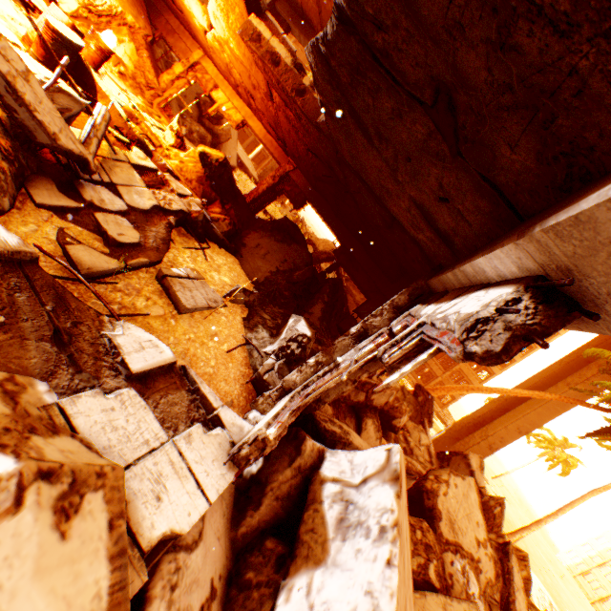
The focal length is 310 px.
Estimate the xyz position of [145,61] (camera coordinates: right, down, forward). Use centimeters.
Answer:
(-493, -752, 942)

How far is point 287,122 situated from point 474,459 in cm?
1040

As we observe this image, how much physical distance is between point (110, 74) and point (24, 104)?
24.7 feet

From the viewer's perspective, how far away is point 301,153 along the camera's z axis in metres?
7.66

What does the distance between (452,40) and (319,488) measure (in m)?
3.33

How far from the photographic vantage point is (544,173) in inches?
46.1

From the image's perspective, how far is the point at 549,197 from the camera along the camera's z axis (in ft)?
4.10

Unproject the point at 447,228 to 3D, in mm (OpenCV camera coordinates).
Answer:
(1153, -625, 2484)

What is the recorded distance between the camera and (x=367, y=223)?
6875mm

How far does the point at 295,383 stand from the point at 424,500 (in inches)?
146

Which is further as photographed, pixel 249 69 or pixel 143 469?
pixel 249 69

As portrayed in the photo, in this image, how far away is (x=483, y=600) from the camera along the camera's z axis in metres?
4.80

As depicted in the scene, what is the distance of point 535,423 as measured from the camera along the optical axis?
18.7 meters

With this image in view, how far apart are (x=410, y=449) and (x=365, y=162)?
23.8 ft

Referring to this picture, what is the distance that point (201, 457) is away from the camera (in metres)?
2.36

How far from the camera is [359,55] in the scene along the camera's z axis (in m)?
1.87

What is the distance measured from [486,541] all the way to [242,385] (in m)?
5.67

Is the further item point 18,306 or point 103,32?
point 103,32

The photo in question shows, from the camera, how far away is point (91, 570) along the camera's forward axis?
1328 millimetres

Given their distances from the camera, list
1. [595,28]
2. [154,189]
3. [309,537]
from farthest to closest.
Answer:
1. [154,189]
2. [309,537]
3. [595,28]

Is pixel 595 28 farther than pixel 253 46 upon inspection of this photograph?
No

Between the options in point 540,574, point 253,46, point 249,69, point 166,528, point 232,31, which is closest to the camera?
point 166,528

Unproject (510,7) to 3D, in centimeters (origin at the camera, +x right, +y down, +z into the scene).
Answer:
(58, -85, 87)
